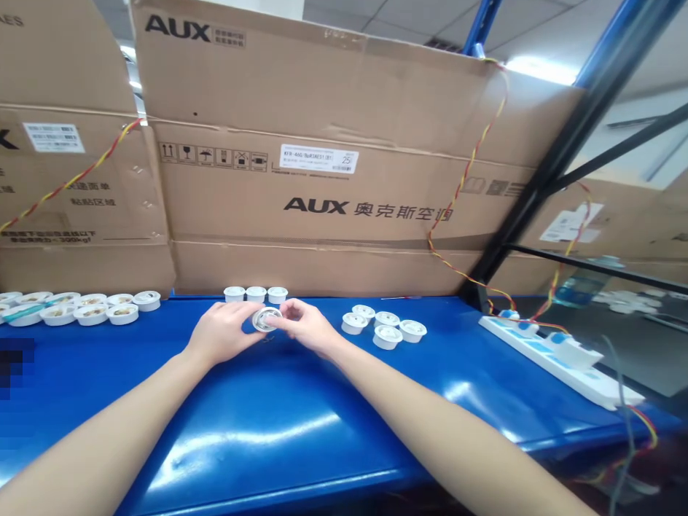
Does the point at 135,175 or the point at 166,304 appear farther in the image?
the point at 166,304

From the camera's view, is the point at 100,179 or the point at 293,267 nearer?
the point at 100,179

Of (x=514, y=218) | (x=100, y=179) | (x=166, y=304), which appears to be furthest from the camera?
(x=514, y=218)

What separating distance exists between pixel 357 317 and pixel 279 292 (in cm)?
19.2

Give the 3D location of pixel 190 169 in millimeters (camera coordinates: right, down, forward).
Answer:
(-271, -209, 360)

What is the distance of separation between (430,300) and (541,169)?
467 millimetres

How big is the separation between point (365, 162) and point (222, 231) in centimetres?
33.1

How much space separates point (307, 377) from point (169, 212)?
458mm

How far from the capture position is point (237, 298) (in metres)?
0.502

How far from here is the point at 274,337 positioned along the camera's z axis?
410 mm

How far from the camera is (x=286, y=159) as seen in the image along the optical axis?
0.406m

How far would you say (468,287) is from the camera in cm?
76.7

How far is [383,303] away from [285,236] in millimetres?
387

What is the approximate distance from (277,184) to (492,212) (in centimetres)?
52.1

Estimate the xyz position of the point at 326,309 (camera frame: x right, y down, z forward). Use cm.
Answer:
(-5.4, 18.9, 64.5)

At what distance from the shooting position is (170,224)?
39.9 centimetres

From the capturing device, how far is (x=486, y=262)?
0.725m

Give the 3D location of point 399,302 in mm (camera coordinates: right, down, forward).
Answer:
(145, 165, 707)

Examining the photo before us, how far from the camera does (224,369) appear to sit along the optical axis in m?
0.318

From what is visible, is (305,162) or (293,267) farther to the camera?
(293,267)

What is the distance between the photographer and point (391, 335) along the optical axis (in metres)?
0.465

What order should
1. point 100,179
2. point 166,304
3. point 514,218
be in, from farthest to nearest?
point 514,218 > point 166,304 > point 100,179

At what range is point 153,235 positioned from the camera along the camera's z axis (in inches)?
14.85
